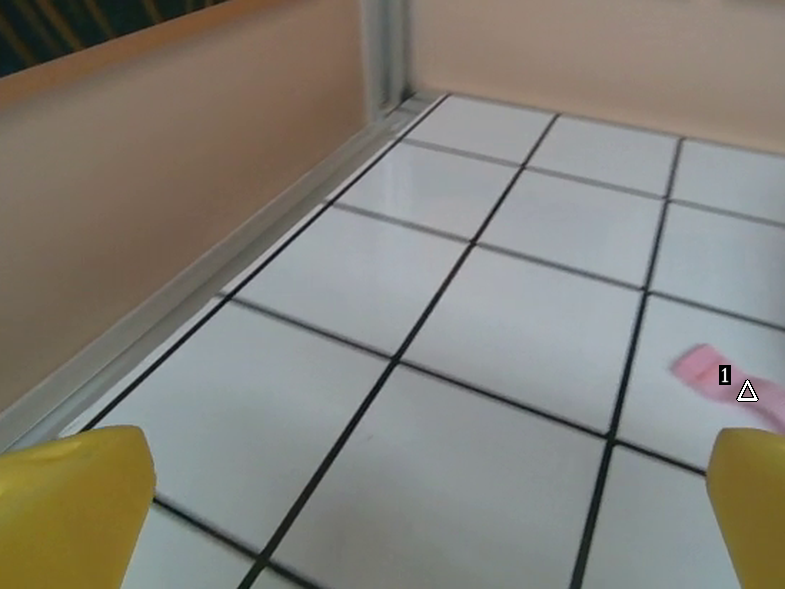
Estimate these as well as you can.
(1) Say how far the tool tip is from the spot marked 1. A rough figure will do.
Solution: 0.21 m.
